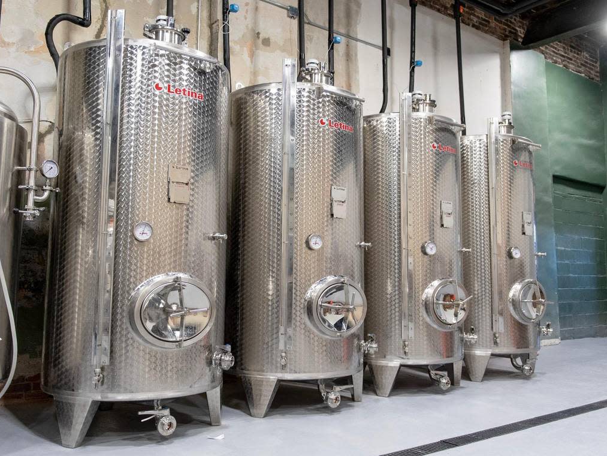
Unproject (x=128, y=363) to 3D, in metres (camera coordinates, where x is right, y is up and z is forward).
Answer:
(-0.91, -0.71, 2.95)

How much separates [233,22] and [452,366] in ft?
11.4

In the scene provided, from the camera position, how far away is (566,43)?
28.4 ft

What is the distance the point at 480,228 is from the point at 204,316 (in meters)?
3.02

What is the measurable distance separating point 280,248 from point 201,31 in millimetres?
2240

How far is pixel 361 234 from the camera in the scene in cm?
407

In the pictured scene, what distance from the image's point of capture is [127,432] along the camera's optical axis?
318cm

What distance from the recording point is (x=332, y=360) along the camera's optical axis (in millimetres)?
3727

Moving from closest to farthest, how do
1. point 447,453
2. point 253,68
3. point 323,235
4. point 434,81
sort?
point 447,453
point 323,235
point 253,68
point 434,81

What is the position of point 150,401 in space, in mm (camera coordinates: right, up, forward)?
(-1079, -1221, 3972)

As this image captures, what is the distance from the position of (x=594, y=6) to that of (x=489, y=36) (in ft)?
4.12

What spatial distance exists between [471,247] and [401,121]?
1454 millimetres

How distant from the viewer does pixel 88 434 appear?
312cm

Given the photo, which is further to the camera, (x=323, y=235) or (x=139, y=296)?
(x=323, y=235)

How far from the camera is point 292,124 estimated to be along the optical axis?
3743 mm

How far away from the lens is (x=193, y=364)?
3.16 m

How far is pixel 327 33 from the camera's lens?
5.62 m

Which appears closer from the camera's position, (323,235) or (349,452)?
(349,452)

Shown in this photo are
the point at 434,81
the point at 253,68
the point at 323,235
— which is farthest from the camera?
the point at 434,81

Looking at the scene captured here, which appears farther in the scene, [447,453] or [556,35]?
[556,35]

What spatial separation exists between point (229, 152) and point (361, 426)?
2.06m

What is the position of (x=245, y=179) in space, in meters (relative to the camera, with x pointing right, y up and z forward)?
(-0.39, 0.33, 3.86)

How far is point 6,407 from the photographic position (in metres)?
3.68
